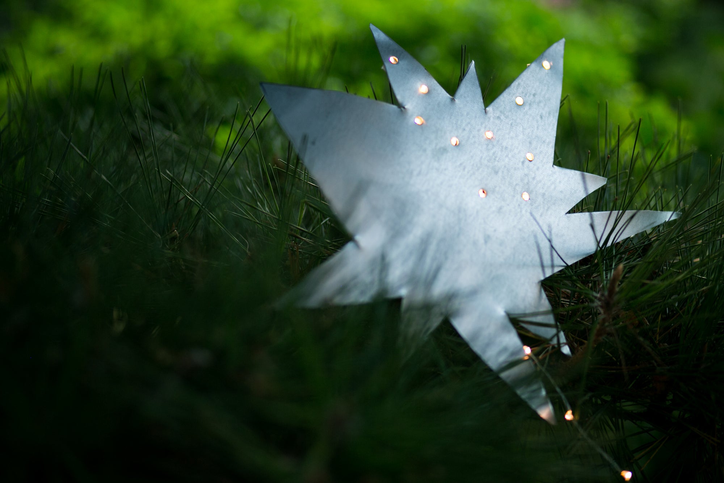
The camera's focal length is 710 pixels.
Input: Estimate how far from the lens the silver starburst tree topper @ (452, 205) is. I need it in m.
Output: 0.473 m
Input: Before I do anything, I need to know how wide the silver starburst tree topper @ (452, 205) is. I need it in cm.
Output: 27.0 cm
